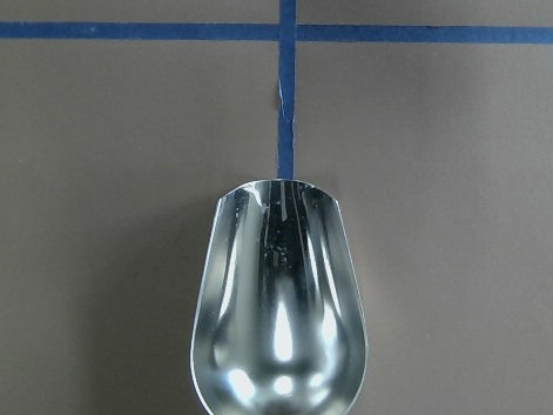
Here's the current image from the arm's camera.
What's the spatial distance between the empty metal scoop at x=278, y=318 and pixel x=166, y=6? (in m) Leave out the unit. Answer: 0.200
Calculate the distance from pixel x=514, y=142 to pixel x=257, y=254. (in m) Leave out the unit. Answer: 0.172
Guess how far pixel x=550, y=397 is from the lens. (in m) Leave out the unit. Answer: 0.331
